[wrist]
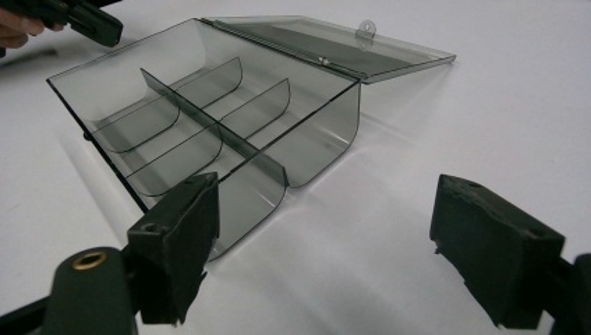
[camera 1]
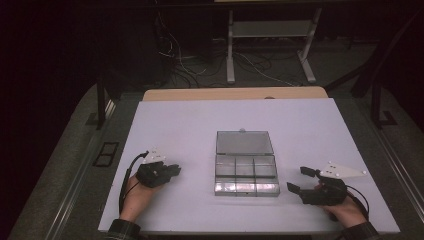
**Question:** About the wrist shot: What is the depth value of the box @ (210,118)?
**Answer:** roughly 18.8 centimeters

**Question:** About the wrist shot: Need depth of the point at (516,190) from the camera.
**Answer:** roughly 15.6 centimeters

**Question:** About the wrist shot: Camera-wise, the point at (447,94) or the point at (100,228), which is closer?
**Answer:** the point at (100,228)

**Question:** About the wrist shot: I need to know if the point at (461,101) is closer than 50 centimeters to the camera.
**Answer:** yes

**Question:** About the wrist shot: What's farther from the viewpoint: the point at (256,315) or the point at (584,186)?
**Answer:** the point at (584,186)

